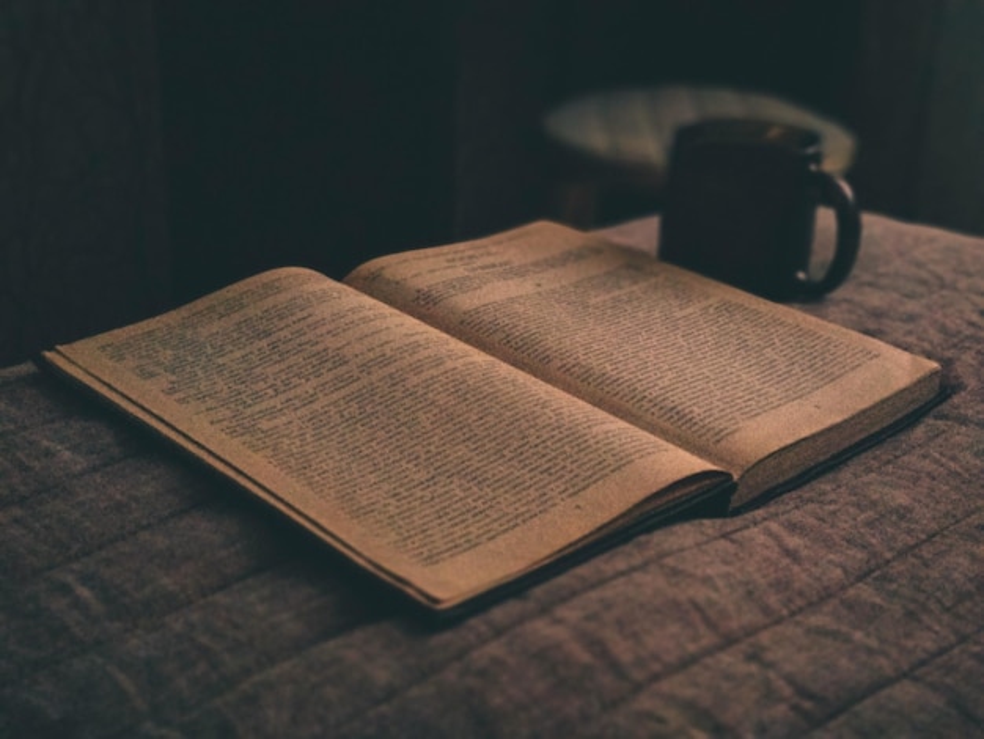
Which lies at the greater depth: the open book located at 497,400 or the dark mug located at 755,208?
Farther: the dark mug
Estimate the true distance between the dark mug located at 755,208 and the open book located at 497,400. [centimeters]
Somewhere around 22.5 centimetres.
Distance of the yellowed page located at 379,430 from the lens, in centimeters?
Depth: 73.0 centimetres.
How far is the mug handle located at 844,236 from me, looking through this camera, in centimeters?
89.7 centimetres or so.
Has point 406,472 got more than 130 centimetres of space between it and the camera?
nope
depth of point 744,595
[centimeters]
Approximately 66.4 centimetres.
